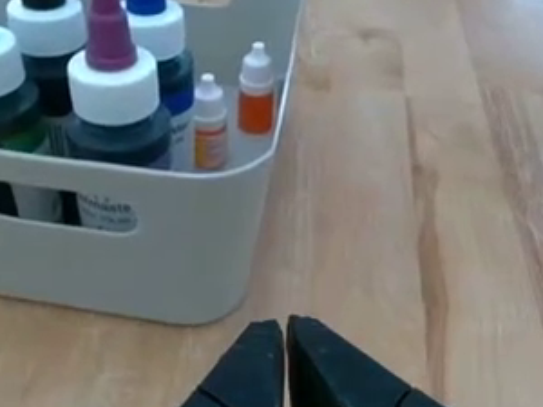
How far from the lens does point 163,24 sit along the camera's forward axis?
0.676ft

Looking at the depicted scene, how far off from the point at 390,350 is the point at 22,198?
148 millimetres

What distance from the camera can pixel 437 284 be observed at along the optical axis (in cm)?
25.6

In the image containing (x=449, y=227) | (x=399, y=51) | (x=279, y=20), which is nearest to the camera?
(x=449, y=227)

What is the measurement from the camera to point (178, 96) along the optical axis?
222mm

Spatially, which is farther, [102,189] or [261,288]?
[261,288]

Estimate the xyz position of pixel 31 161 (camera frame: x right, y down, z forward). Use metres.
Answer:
(-0.072, -0.013, 0.172)

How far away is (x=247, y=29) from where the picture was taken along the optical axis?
33.3 cm

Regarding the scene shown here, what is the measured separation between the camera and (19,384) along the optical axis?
201mm

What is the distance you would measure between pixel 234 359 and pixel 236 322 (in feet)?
0.488

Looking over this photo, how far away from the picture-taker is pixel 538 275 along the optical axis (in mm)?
265

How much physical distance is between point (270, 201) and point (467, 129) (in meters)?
0.136

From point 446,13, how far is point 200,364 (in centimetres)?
37.1

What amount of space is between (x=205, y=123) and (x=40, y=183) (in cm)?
11.7

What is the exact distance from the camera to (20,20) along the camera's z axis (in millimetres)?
202

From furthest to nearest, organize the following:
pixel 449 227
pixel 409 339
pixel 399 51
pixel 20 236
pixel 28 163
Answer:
pixel 399 51 → pixel 449 227 → pixel 409 339 → pixel 20 236 → pixel 28 163

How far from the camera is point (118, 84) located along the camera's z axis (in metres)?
0.172

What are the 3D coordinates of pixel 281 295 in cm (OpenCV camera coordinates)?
(0.4, 3.9, 24.4)

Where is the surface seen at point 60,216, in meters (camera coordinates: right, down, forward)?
(-0.079, 0.005, 0.215)

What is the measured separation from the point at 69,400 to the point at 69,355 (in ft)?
0.063

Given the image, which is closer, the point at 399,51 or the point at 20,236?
the point at 20,236

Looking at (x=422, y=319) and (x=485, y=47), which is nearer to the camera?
(x=422, y=319)

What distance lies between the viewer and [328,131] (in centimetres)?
34.0
